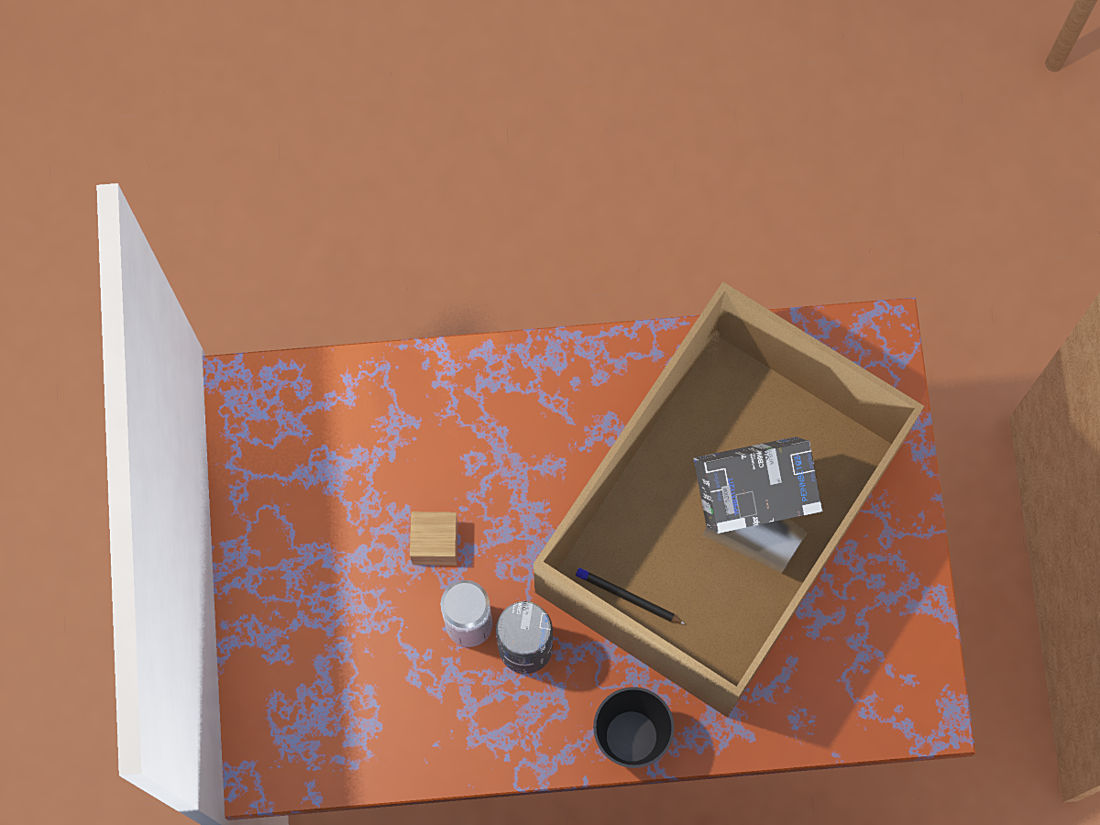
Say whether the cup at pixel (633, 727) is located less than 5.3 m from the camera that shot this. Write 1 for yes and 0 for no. 1
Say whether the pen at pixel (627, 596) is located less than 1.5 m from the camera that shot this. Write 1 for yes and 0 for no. 0
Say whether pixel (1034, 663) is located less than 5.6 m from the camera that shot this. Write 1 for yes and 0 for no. 1
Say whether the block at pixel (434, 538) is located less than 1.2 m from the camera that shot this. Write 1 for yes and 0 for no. 0
